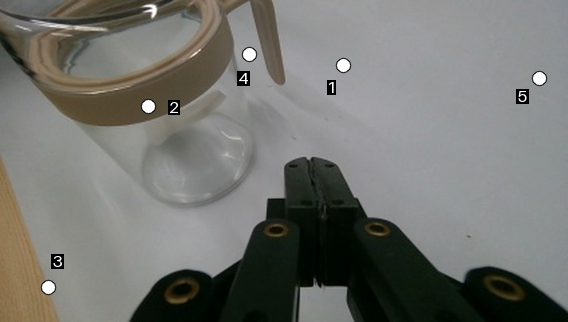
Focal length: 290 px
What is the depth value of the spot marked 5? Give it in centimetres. Close to 21.0 cm.
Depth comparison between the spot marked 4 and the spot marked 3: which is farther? The spot marked 4 is farther.
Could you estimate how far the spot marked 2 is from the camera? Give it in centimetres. Looks like 10.2 cm.
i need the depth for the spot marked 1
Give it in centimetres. Depth: 22.8 cm.
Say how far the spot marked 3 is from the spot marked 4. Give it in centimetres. I get 20.2 cm.
